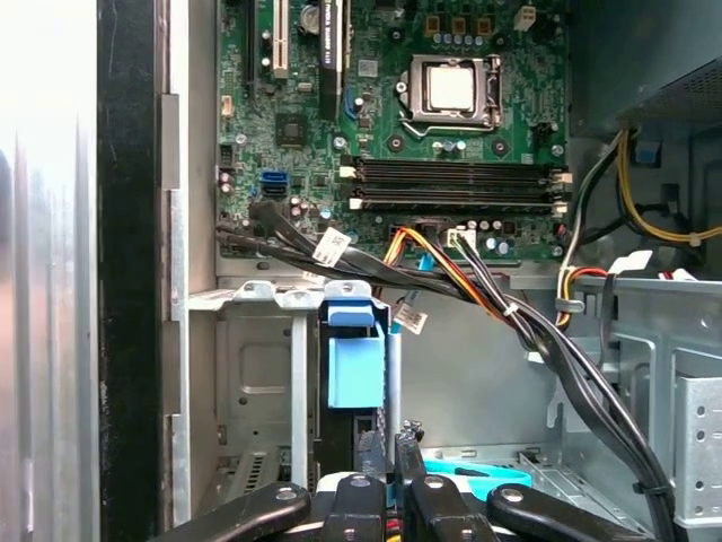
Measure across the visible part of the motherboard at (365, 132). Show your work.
True span ~ 24.3 cm
Edges: (219, 132), (565, 132)
Span in the image = 565 - 219 = 346 px
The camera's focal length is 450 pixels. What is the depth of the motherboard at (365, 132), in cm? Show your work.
Depth = focal length * true span / span in the image = 450 * 24.3 / 346 = 31.6 cm
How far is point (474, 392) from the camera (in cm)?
33.6
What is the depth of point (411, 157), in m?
0.308
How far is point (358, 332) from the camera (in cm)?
16.9
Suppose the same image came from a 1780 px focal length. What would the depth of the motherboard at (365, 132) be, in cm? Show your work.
Depth = focal length * true span / span in the image = 1780 * 24.3 / 346 = 125.0 cm
